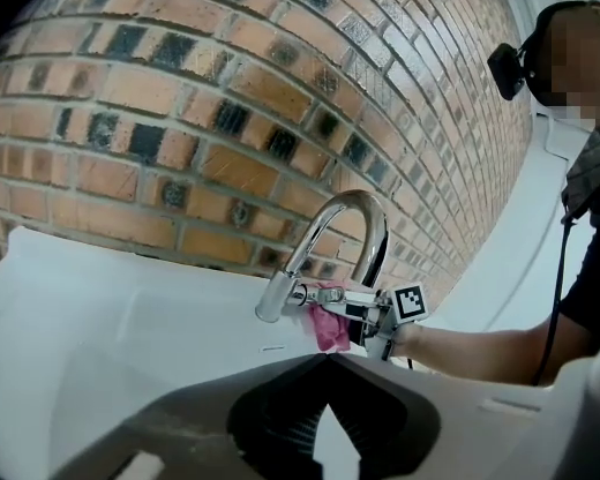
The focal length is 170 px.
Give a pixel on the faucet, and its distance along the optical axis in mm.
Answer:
(376,238), 141 mm

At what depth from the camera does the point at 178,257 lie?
26.4 cm

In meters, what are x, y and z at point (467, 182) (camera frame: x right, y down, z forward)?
(0.591, -0.230, 0.460)

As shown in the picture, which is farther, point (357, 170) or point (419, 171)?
point (419, 171)

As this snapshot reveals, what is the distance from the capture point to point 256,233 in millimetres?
300

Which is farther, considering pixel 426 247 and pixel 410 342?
pixel 426 247

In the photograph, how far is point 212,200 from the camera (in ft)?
0.822

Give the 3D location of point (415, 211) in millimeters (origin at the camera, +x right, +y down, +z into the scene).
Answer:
(317, -87, 423)

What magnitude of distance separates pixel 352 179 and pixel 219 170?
22.6 centimetres

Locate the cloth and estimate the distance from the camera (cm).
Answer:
(327, 327), 28.7 cm

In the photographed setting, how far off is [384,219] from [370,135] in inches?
8.96

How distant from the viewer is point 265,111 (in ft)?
0.723

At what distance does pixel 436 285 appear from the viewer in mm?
769

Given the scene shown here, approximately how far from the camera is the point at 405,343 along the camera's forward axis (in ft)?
0.792

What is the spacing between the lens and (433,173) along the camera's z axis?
38.0cm

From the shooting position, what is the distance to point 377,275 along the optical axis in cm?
13.7

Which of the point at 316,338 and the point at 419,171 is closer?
the point at 316,338

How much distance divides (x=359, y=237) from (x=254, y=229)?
235 millimetres

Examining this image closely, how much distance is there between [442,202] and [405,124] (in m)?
0.307
